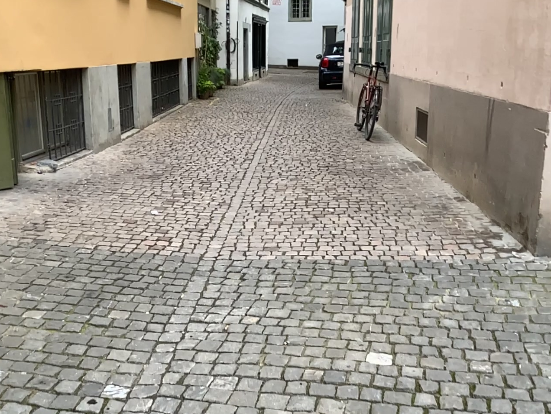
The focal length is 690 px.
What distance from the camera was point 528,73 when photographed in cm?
455

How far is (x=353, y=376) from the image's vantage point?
2941 millimetres

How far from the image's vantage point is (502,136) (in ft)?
16.4

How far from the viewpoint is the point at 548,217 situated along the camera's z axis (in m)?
4.39

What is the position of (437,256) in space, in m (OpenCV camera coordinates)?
(1.05, 0.32, 4.53)

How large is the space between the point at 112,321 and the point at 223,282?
0.83 m

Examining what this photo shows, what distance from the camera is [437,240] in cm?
485

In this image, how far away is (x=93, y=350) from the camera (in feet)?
10.4

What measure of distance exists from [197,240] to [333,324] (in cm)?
174

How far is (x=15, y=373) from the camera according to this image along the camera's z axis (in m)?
2.90

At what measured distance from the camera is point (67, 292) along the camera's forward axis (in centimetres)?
386

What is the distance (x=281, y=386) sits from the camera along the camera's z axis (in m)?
2.87

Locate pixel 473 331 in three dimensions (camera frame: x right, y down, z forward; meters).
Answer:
(0.96, 0.60, 3.36)

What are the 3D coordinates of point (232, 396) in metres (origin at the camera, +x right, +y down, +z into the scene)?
(-0.17, 0.77, 2.79)
